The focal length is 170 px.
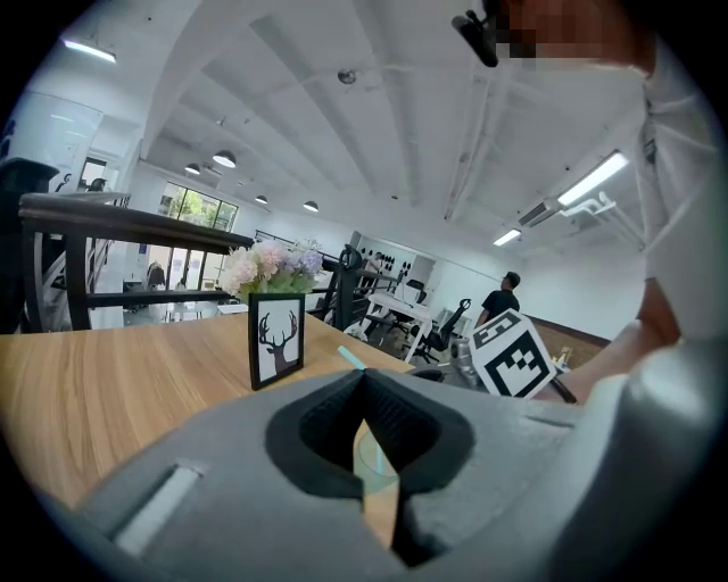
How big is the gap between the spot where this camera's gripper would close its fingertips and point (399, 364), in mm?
581

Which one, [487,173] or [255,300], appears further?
[487,173]

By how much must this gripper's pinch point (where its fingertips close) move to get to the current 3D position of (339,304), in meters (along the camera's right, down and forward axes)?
(-0.153, 0.033, 0.905)

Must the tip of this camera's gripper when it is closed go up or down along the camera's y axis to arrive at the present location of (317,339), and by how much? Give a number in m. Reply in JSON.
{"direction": "down", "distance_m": 0.130}

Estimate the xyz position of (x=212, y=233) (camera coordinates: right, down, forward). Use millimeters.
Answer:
(-479, -178, 425)

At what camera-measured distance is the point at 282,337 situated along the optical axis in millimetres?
365

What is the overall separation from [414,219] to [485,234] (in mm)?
2117

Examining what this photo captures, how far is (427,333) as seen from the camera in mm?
1992

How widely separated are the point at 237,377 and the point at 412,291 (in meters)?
2.521

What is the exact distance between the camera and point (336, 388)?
79 millimetres

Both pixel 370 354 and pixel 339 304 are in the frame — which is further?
pixel 339 304

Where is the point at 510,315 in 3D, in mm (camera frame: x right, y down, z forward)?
(163, 29, 157)

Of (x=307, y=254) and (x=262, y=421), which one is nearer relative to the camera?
(x=262, y=421)

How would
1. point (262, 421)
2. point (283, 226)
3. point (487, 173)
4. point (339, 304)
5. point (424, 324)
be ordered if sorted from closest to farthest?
point (262, 421) < point (339, 304) < point (424, 324) < point (487, 173) < point (283, 226)

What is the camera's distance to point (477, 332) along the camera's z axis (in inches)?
7.02

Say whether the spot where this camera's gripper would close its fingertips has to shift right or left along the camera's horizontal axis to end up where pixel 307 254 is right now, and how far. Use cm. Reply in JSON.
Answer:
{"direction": "left", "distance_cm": 12.8}

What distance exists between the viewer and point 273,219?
537.1 centimetres

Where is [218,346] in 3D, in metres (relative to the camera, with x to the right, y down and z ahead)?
(-0.374, 0.147, 0.355)

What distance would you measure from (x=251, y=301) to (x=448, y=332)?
2.638 meters

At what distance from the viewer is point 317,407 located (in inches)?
2.45

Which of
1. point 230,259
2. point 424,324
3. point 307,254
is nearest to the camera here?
point 230,259

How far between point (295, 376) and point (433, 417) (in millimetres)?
418

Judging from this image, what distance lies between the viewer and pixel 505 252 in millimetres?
4099

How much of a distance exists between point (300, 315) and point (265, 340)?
0.114m

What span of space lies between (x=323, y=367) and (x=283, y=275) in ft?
0.927

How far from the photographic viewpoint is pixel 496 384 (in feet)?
0.352

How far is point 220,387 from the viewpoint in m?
0.254
